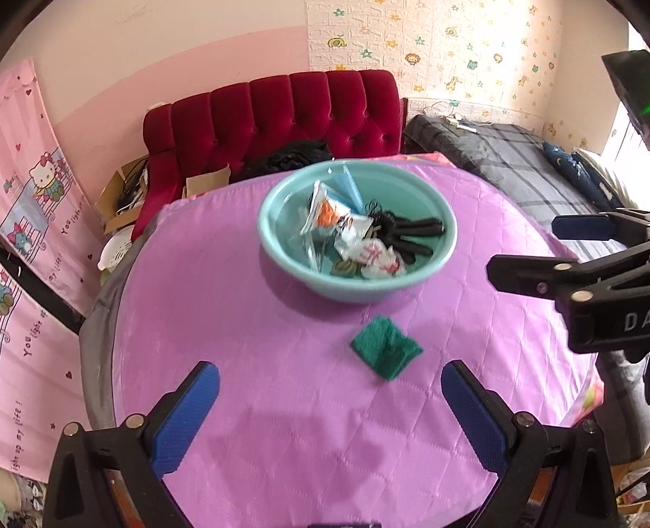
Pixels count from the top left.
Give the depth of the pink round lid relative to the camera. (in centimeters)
Pink round lid not found.
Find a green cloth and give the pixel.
(386, 348)
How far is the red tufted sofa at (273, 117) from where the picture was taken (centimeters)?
105.4
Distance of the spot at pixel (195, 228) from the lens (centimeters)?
46.9
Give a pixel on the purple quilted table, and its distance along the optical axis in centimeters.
(229, 316), 35.4 centimetres
